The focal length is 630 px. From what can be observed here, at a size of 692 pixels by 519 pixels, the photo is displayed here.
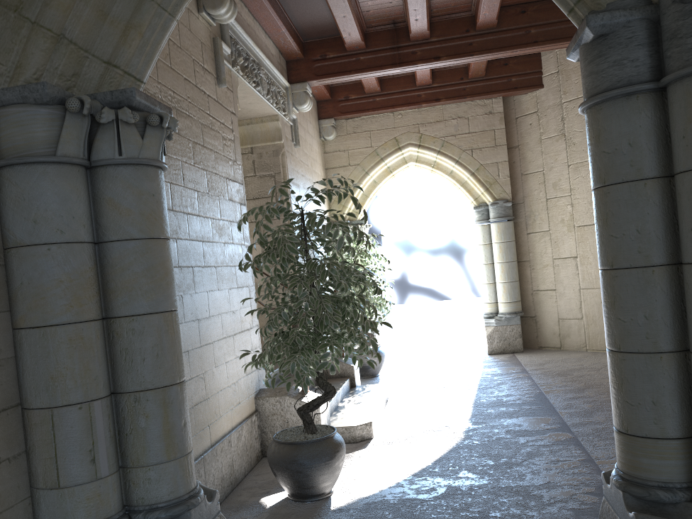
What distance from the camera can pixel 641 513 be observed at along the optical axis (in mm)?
1636

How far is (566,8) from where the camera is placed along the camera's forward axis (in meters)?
1.81

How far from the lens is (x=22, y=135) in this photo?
178cm

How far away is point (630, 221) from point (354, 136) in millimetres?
6018

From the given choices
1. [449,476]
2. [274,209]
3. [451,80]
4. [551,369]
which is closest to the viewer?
[274,209]

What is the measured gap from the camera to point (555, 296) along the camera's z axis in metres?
7.11

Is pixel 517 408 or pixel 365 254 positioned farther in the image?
pixel 365 254

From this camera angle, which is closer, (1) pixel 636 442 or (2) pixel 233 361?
(1) pixel 636 442

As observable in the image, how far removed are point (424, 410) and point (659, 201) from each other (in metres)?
3.42

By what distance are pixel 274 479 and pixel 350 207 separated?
4.54 meters

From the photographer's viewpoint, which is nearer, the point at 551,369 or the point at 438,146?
the point at 551,369

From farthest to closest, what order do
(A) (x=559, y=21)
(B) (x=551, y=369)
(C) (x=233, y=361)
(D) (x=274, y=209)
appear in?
1. (B) (x=551, y=369)
2. (A) (x=559, y=21)
3. (C) (x=233, y=361)
4. (D) (x=274, y=209)

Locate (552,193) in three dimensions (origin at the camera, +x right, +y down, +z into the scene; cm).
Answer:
(230, -74, 707)

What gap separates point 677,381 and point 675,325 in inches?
5.9

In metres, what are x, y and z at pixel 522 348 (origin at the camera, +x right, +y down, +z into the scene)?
(2.03, 1.02, 7.20)

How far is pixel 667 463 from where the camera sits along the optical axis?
5.48 ft

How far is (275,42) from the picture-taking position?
18.0ft

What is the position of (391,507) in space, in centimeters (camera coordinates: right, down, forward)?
(22, 117, 291)

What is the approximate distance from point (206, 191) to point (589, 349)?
16.2ft

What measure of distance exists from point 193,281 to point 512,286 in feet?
15.9

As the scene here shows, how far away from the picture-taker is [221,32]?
13.5 feet

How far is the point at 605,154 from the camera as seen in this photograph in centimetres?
175

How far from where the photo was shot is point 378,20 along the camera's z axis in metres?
5.73
